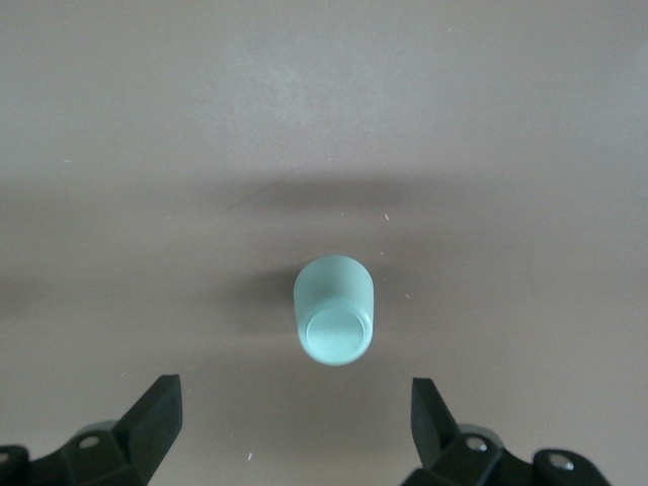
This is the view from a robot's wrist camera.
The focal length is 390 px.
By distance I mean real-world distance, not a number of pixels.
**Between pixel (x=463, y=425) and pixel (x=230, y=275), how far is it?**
around 26.6 cm

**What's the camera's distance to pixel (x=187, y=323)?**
around 38.0 cm

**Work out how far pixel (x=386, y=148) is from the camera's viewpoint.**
around 33.8 cm

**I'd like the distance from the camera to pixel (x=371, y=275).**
around 36.9 cm

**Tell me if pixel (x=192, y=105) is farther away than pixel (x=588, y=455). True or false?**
false

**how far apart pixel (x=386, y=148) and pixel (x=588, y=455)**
around 40.0 cm

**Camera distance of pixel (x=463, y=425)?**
around 37.6 cm

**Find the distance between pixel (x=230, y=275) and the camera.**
around 36.8 cm

